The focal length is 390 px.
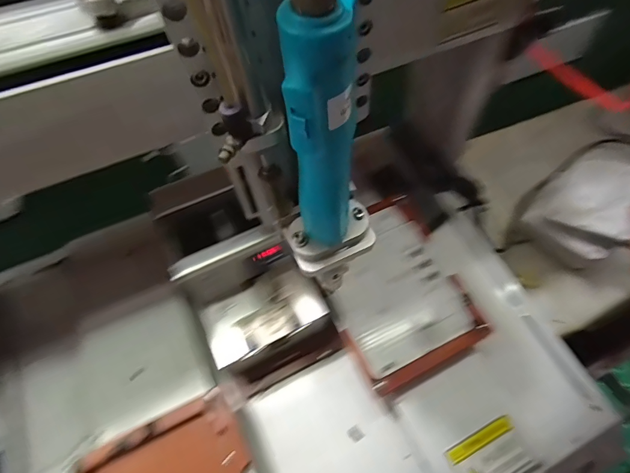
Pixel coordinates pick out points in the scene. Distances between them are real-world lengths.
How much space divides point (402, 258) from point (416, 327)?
89 millimetres

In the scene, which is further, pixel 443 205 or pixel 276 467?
pixel 443 205

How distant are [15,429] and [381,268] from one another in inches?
18.29

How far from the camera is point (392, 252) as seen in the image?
0.49 metres

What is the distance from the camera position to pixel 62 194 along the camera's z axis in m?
0.85

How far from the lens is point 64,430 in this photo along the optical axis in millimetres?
469

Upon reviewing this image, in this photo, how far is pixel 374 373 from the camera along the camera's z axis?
17.10 inches

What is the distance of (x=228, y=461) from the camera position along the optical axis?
16.28 inches

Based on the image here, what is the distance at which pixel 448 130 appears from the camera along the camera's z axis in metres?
0.55

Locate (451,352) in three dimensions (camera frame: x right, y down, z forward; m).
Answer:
(0.158, 0.133, 0.440)

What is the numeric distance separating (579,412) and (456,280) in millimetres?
217

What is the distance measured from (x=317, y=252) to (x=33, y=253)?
0.76 metres

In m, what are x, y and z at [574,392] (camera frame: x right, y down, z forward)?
(0.324, 0.194, 0.462)

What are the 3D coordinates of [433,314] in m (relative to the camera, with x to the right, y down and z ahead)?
(0.141, 0.092, 0.454)

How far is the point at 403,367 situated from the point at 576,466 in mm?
243

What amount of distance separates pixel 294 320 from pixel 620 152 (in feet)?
2.60

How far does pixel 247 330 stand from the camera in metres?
0.45

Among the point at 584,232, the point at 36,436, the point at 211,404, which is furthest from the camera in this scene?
the point at 584,232

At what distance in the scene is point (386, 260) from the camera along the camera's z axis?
1.612ft

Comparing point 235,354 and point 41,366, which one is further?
point 41,366

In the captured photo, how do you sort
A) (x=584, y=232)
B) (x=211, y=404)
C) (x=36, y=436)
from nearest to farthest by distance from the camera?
(x=211, y=404) → (x=36, y=436) → (x=584, y=232)

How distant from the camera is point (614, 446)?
17.01 inches
